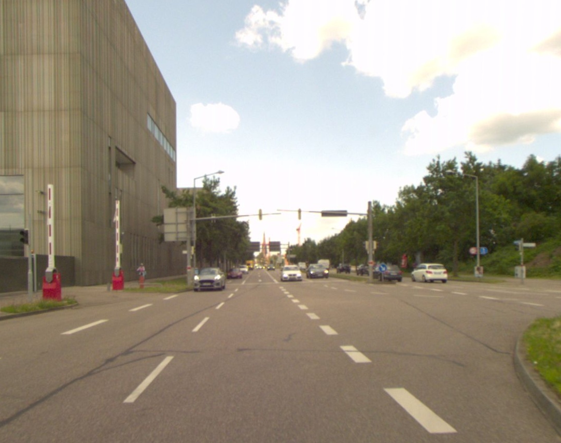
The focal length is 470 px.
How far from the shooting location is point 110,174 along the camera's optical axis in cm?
3982

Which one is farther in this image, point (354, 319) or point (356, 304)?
point (356, 304)

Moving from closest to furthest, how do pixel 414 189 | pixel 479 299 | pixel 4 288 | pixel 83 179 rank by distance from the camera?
pixel 479 299 < pixel 4 288 < pixel 83 179 < pixel 414 189

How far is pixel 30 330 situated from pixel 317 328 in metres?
7.93

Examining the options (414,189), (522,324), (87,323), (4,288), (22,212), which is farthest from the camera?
(414,189)

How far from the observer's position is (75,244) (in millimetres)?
32820

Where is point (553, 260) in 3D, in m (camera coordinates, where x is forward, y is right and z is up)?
(46.62, 25.68, -3.93)

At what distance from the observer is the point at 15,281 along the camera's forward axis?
2442 centimetres

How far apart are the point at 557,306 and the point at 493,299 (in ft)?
11.4

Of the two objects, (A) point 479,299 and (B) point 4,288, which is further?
(B) point 4,288

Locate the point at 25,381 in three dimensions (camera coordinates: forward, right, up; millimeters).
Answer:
(6768, -3942, -2451)

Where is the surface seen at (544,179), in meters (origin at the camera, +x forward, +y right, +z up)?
(60.29, 31.55, 4.73)

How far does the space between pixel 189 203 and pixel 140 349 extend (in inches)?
1440

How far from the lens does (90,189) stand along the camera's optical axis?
34953 mm

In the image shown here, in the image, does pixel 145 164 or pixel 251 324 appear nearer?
pixel 251 324

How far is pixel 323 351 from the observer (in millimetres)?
8981

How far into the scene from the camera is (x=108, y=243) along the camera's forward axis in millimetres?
38475

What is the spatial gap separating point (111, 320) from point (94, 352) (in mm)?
5622

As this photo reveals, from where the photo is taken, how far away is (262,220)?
121 ft

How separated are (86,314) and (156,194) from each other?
139 ft

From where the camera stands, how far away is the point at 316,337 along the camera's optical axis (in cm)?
1078

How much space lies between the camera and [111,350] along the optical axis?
930 cm

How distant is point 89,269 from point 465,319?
28.3 meters
